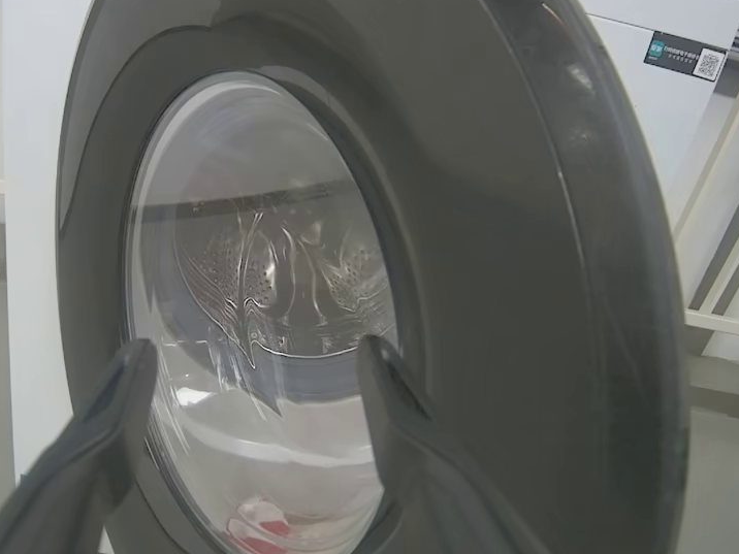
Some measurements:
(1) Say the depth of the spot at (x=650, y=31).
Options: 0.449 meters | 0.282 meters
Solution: 0.449 meters
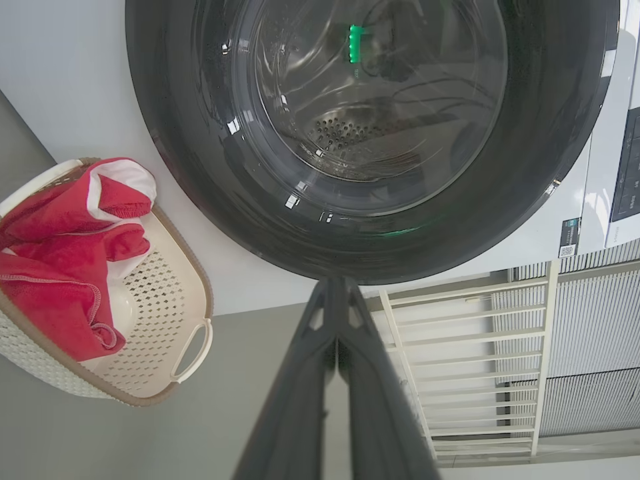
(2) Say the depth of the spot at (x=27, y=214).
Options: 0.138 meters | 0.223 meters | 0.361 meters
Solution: 0.361 meters
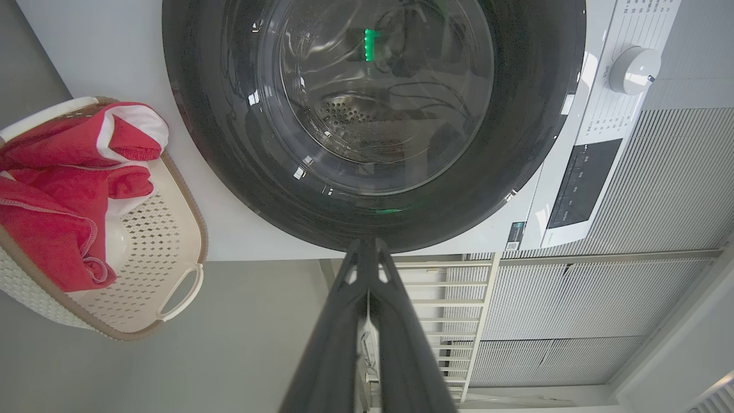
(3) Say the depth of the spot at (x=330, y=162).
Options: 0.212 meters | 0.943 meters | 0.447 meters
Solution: 0.447 meters
